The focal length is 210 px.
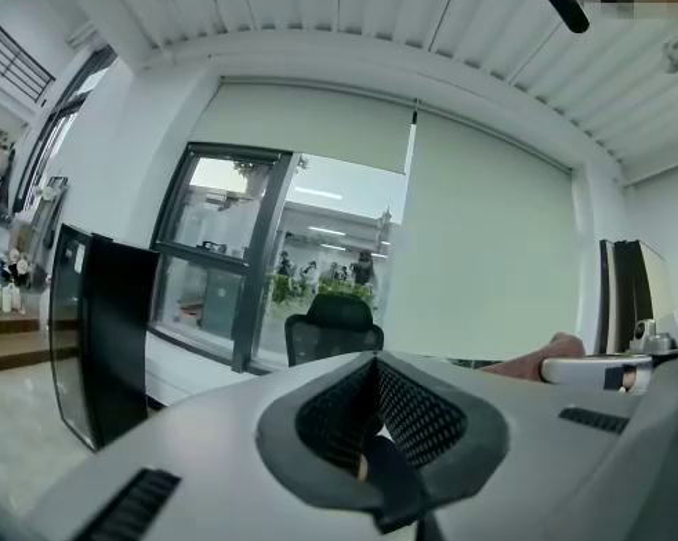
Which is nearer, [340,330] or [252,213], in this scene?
[340,330]

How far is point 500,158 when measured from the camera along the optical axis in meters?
1.251

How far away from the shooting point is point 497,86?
1000 millimetres

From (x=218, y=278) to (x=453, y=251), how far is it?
164.0 cm

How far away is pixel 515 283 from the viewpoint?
1.190 meters

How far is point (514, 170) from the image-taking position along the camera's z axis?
123.8 centimetres

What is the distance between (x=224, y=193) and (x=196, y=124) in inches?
27.89

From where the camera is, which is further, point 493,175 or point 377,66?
point 493,175

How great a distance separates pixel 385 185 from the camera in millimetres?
1301

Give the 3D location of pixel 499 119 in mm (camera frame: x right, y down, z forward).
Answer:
(1296, -1256, 1152)

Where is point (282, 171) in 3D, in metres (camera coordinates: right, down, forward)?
(-0.409, -0.677, 1.356)

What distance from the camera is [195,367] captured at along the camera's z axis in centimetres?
117.6

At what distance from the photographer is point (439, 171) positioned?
1.265 meters

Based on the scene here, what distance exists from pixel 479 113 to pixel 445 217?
1.022m

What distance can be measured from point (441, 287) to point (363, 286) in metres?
0.495

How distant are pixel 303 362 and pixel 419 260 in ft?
2.887

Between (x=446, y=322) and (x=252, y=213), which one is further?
(x=252, y=213)

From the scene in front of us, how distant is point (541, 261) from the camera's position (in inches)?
46.65

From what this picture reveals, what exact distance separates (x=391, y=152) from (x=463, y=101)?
0.789 m

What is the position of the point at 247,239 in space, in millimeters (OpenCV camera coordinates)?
(-630, -205, 1399)

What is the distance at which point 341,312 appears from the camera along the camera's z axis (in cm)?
110.4
